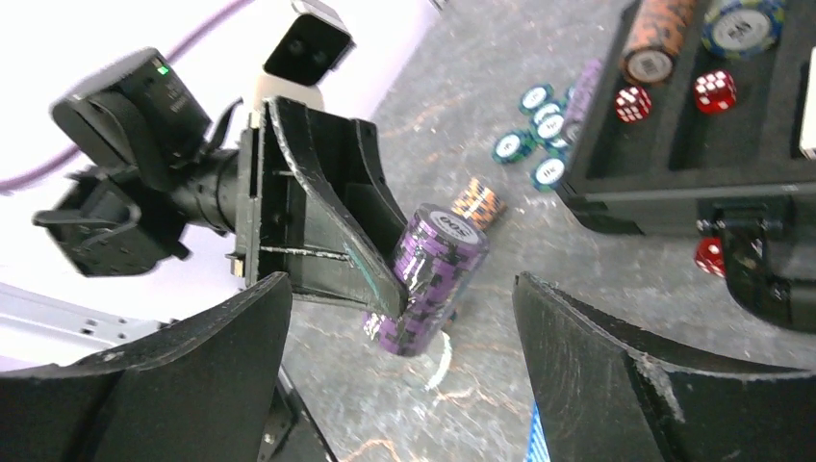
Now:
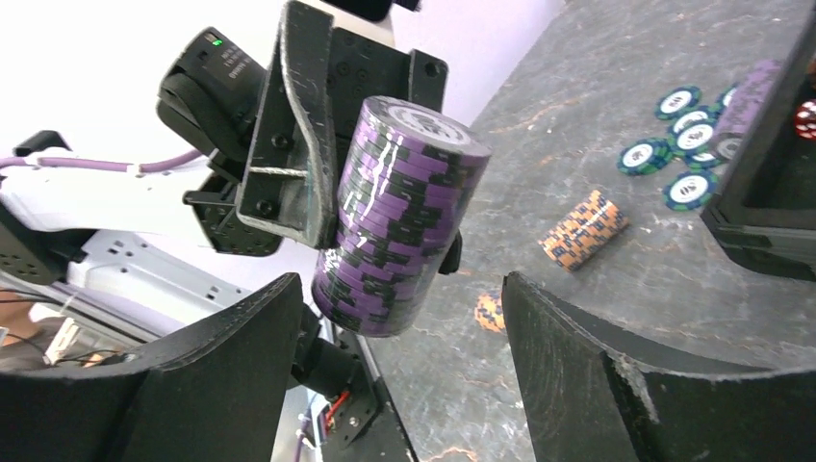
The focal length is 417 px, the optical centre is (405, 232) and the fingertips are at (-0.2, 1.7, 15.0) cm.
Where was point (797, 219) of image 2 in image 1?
[623, 184]
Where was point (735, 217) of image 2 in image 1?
[580, 187]
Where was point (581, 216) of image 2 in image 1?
[464, 203]
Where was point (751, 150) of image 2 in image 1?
[588, 133]
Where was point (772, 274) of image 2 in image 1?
[613, 234]
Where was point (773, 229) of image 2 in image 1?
[607, 195]
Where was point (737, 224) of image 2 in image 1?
[582, 194]
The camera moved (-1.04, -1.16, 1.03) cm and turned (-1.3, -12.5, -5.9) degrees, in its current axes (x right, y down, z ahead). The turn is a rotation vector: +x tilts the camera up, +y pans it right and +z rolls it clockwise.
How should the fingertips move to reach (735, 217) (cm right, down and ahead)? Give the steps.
Match in image 1: (580, 187)
Lens distortion: small, but the shift is too small to rely on once the turn is undone
Estimated depth ≈ 23.3 cm
Right of the camera ≈ 18.6 cm
Down from the camera ≈ -0.9 cm
From the fingertips = (right, down, depth) − fingertips = (18.6, -0.9, 23.3) − (-0.2, 1.7, 15.0) = (18.8, -2.6, 8.3) cm
Between the fingers? no
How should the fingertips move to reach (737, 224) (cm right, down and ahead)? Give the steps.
Match in image 1: (582, 194)
Lens distortion: small, but the shift is too small to rely on once the turn is undone
Estimated depth ≈ 22.9 cm
Right of the camera ≈ 18.4 cm
Down from the camera ≈ -0.4 cm
From the fingertips = (right, down, depth) − fingertips = (18.4, -0.4, 22.9) − (-0.2, 1.7, 15.0) = (18.6, -2.1, 7.9) cm
Between the fingers? no
